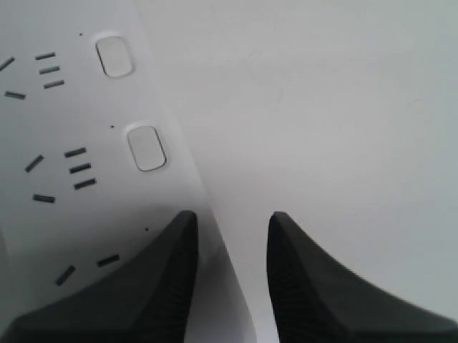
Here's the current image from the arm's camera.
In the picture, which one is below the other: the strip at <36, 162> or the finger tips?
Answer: The finger tips
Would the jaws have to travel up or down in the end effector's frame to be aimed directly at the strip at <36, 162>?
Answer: Up
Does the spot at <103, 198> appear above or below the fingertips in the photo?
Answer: Above
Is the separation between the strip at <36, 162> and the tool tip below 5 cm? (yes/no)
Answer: No
